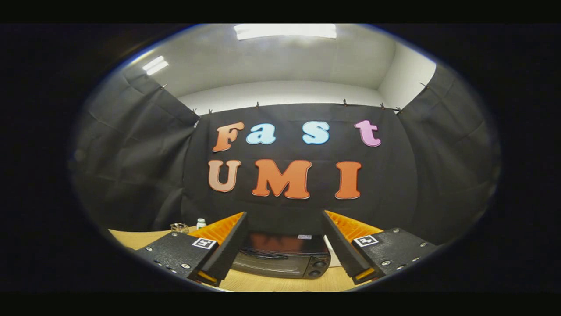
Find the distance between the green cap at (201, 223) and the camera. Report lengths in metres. approximately 0.53 meters
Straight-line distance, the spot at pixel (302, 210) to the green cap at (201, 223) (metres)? approximately 0.57 meters
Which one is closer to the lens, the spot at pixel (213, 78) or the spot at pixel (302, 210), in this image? the spot at pixel (302, 210)
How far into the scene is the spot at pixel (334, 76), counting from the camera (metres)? approximately 2.07 meters
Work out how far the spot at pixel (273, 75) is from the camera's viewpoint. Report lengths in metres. approximately 2.13 meters
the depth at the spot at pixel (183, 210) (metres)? approximately 0.92 meters
